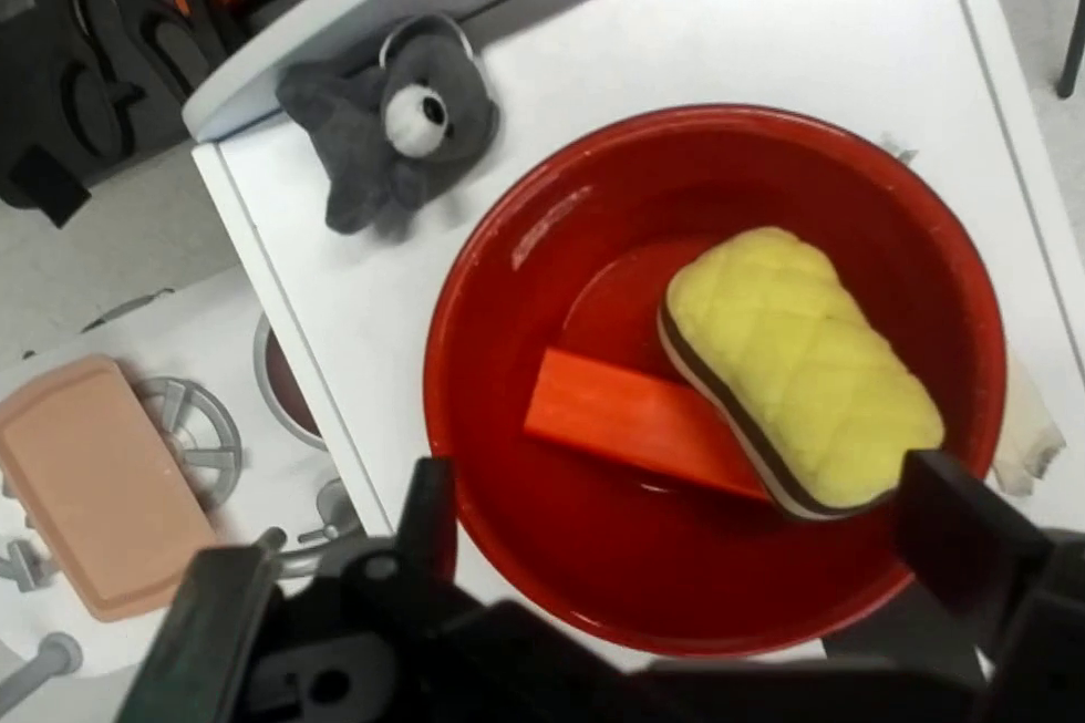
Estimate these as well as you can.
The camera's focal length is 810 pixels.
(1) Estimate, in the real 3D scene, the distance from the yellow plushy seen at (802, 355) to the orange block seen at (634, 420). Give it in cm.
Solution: Close to 6.0 centimeters.
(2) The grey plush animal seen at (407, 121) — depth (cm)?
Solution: Maybe 23.3 centimeters.
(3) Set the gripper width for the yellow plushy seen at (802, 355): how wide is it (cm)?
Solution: 4.8 centimeters wide.
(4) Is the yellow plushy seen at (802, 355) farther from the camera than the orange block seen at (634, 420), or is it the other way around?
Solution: The orange block.
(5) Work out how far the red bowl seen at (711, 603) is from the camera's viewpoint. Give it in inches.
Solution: Roughly 9.9 inches from the viewpoint.
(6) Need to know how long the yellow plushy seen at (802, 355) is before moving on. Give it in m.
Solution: Approximately 0.084 meters.
